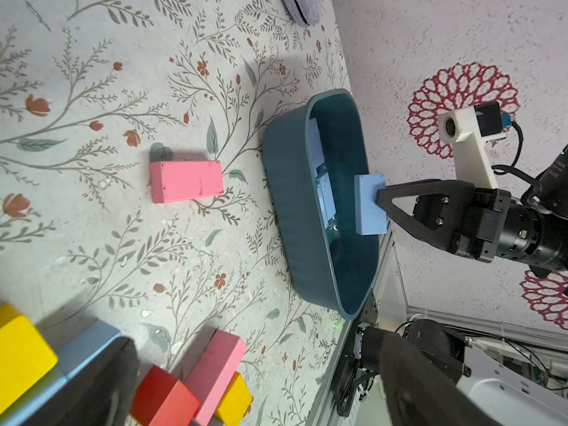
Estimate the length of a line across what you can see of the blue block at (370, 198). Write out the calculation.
Physical size ~ 6.2 cm
Endpoints: (369, 174), (372, 234)
Apparent size = sqrt((372 - 369)**2 + (234 - 174)**2) = 60 px
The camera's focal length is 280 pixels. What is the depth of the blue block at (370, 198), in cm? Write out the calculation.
Depth = focal length * physical size / apparent size = 280 * 6.2 / 60 = 28.9 cm
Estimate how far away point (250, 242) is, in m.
0.299
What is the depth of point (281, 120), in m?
0.303
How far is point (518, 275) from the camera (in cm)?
63.8
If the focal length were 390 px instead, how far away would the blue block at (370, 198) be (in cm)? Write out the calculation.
Depth = focal length * physical size / apparent size = 390 * 6.2 / 60 = 40.3 cm
